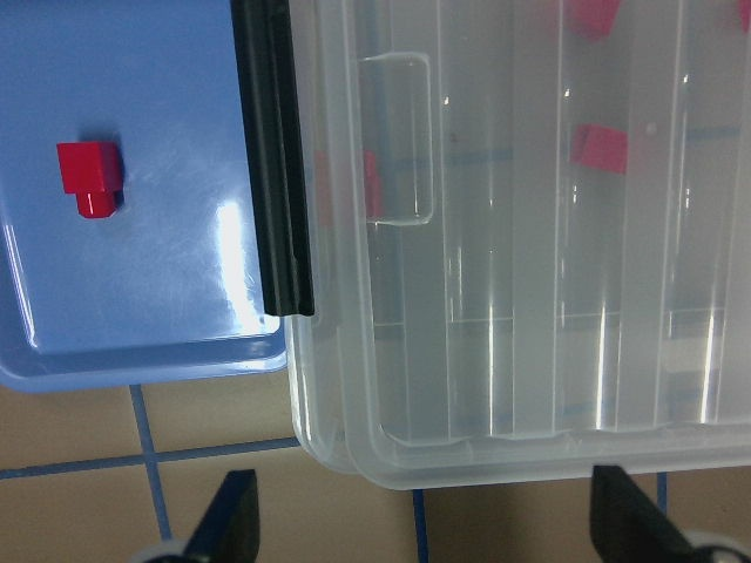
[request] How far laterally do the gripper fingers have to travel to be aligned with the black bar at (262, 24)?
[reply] 0.067m left
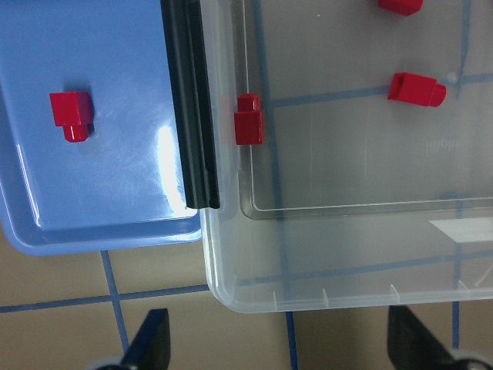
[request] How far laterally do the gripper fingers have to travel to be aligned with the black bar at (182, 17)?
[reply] 0.058m left
